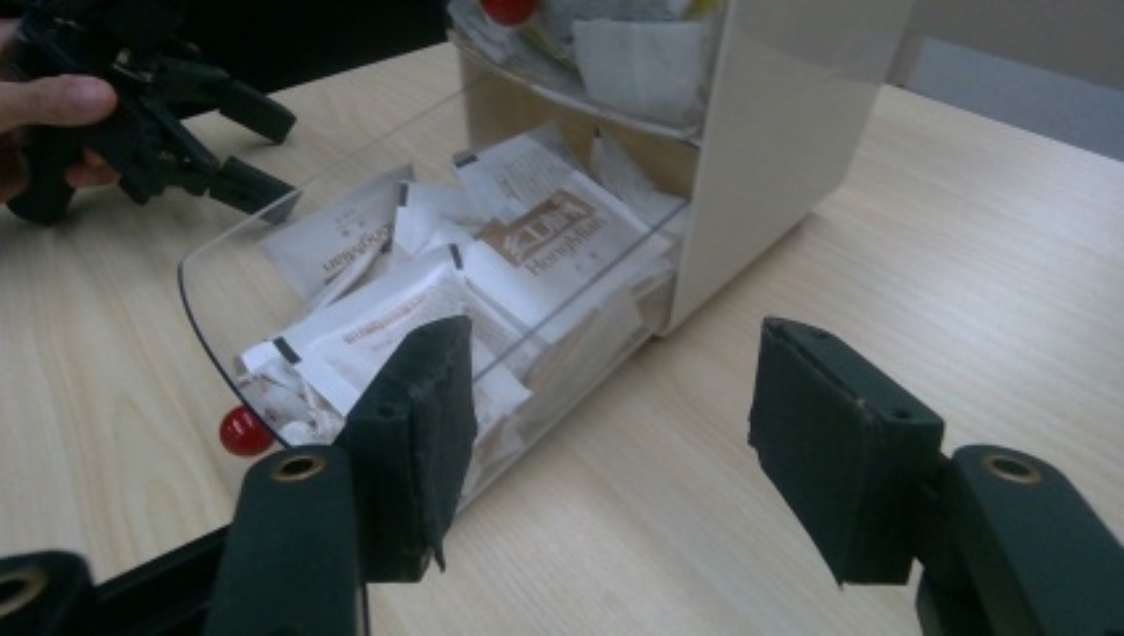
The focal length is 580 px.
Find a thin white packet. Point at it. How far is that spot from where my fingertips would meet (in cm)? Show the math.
Where the fingertips would meet: pixel (606, 351), depth ≈ 11.2 cm
Thin white packet: pixel (322, 245), depth ≈ 23.3 cm
Forward = object depth − fingertip depth = 23.3 − 11.2 = 12.1 cm
Right of the fingertips ≈ -10.6 cm
Down from the fingertips ≈ -3.6 cm
Straight-line distance = √(forward² + right² + down²) = √(12.1² + (-10.6)² + (-3.6)²) = 16.5 cm
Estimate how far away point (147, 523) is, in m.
0.198
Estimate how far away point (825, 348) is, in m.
0.087
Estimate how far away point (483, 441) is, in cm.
18.3
